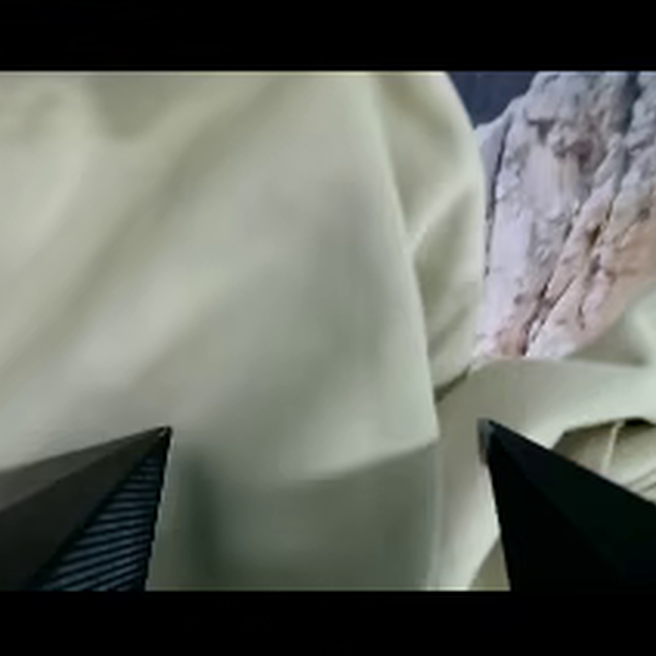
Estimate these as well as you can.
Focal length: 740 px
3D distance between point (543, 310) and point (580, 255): 2.1 centimeters
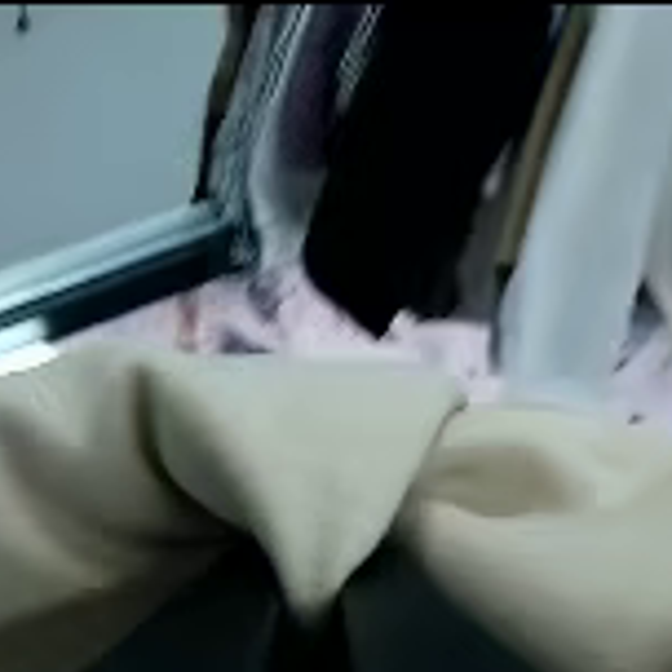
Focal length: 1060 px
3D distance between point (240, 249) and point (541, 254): 43.0 centimeters
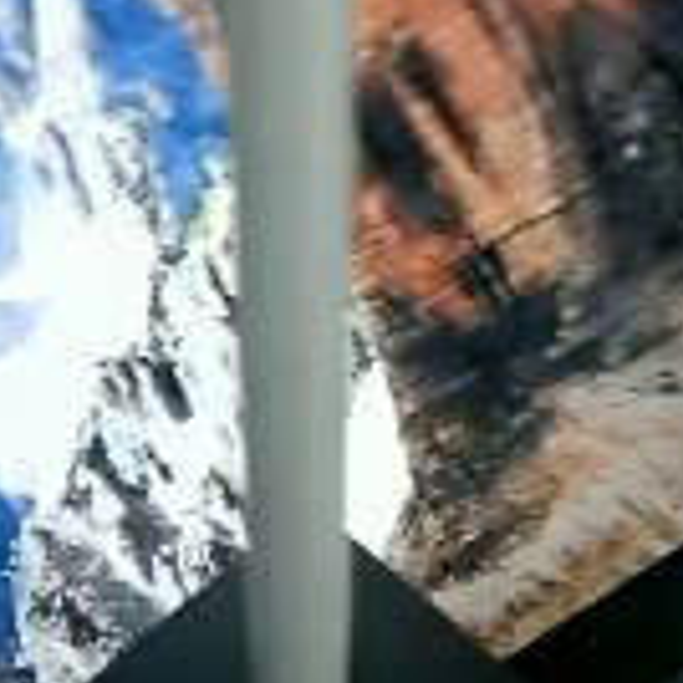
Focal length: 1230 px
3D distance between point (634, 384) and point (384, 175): 10.6 centimeters
